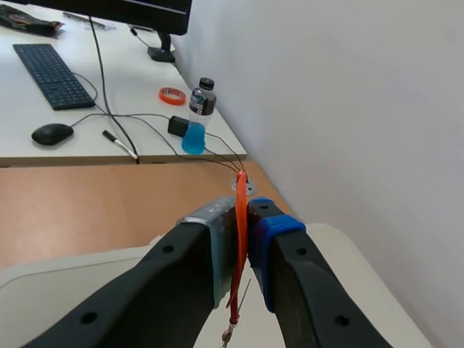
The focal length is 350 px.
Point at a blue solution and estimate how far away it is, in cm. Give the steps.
Location: (194, 140)
Edge pixels: (193, 123), (193, 154)
Size in pixels = 154 - 123 = 31 px
Physical size: about 9.0 cm
Distance = focal length * physical size / size in pixels = 350 * 9.0 / 31 = 101.6 cm
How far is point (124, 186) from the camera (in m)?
0.845
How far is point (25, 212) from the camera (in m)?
0.700
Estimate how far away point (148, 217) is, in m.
0.799
